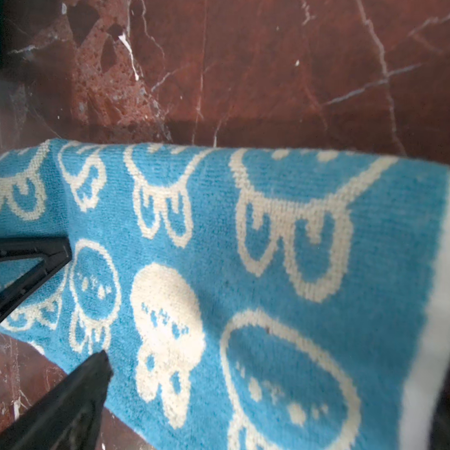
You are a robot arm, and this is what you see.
Along the direction of approach, how far does the cloth seen at (282, 238) lie ahead of the tips? Use centimetres. Number only.
Answer:
1.1
How far is the cloth seen at (282, 238) laterally from where the fingertips are? Use centimetres.
Answer:
1.4 to the right
The cloth seen at (282, 238) - up or down from the gripper axis in the wrist image?
Answer:
up
